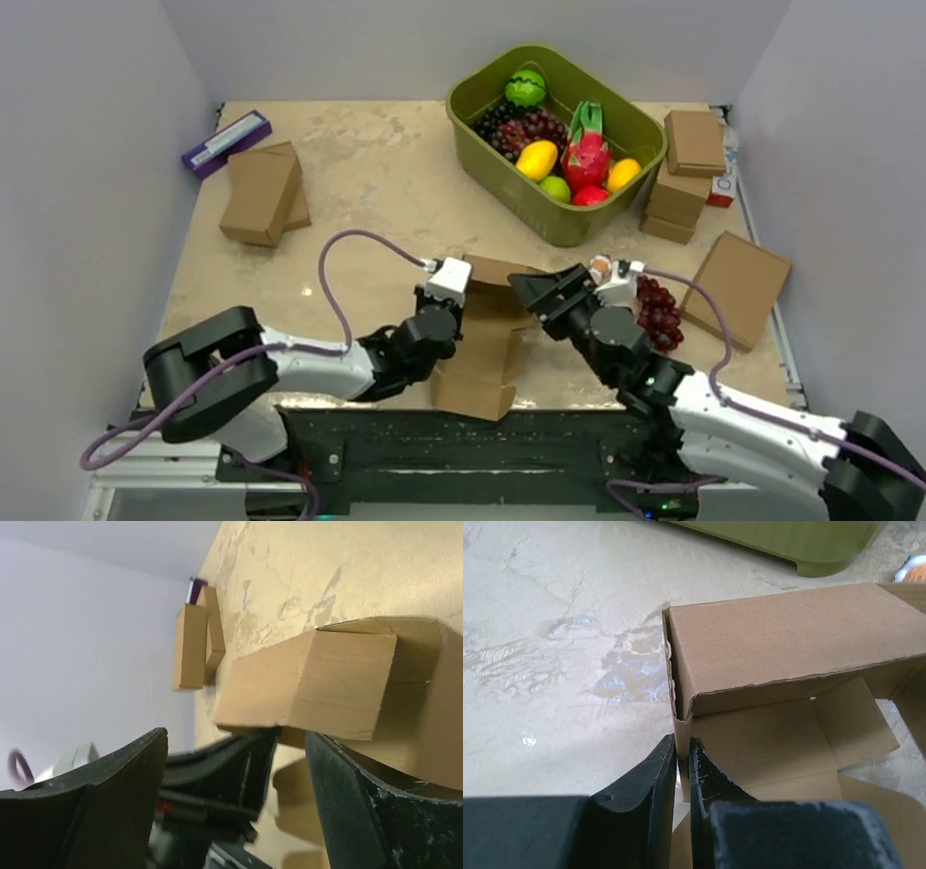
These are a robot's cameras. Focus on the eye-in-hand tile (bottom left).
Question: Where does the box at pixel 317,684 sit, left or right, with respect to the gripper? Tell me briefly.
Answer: Relative to the gripper, the box at pixel 317,684 is on the right.

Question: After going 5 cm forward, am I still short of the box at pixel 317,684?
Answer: no

